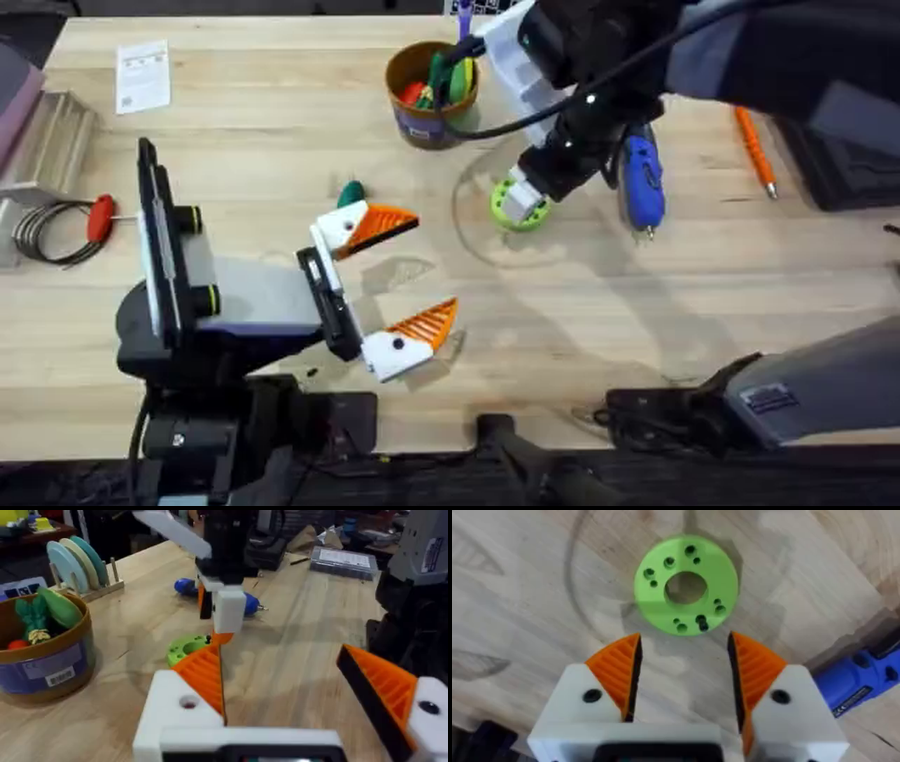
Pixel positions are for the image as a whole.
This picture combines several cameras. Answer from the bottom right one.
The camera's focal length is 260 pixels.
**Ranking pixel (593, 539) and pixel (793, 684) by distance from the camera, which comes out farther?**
Comparing how far pixel (593, 539) and pixel (793, 684) are from the camera, the farther is pixel (593, 539).

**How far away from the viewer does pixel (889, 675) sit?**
From where the picture was taken, pixel (889, 675) is about 238 mm away.

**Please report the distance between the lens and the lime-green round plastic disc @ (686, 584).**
Along the camera's viewing axis, the lime-green round plastic disc @ (686, 584) is 233 mm out.

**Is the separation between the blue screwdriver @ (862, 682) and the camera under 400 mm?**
yes

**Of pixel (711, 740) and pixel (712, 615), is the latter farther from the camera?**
yes

